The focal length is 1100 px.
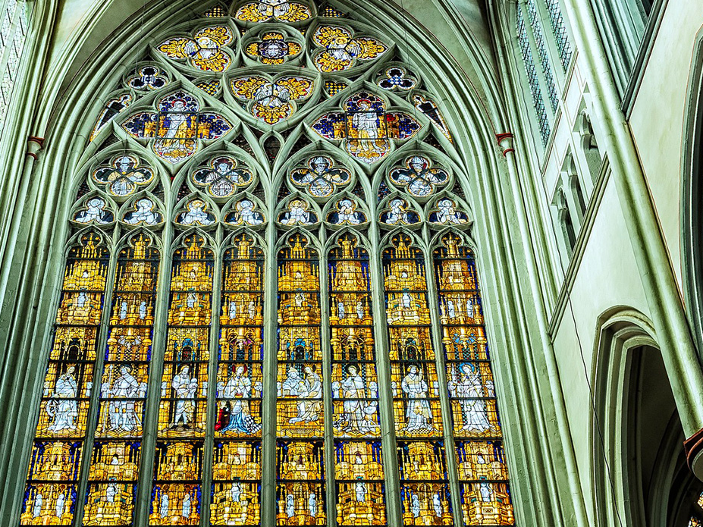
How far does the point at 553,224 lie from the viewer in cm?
1340

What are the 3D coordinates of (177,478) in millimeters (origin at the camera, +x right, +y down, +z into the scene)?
(-2017, 2485, 12567)

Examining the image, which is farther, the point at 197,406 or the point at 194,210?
the point at 194,210

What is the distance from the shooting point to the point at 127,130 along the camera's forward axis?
16.6 m

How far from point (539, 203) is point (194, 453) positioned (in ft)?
17.5

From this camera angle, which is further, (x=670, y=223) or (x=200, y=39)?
(x=200, y=39)

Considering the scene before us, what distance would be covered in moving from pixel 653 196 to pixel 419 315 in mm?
5079

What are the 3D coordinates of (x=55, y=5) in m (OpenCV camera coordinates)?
(-4.52, -3.95, 16.46)

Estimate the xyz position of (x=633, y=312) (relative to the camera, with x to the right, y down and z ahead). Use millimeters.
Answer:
(2583, 446, 10309)

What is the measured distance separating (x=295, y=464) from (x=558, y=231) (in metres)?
4.15

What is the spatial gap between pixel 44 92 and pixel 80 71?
114 cm

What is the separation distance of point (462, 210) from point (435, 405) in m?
3.41

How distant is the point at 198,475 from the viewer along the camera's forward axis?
12587mm

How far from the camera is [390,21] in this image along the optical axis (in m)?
18.0

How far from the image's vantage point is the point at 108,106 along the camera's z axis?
16901 mm

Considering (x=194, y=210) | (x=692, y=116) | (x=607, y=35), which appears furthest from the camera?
(x=194, y=210)

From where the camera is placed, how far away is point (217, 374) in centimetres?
1352

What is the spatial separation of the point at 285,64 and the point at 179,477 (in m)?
7.73

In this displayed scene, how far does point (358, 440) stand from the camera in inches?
514

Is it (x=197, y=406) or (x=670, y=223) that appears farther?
(x=197, y=406)

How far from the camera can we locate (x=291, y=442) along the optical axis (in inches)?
511

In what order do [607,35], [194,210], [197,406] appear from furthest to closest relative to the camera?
[194,210] → [197,406] → [607,35]

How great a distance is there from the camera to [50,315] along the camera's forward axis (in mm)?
13817
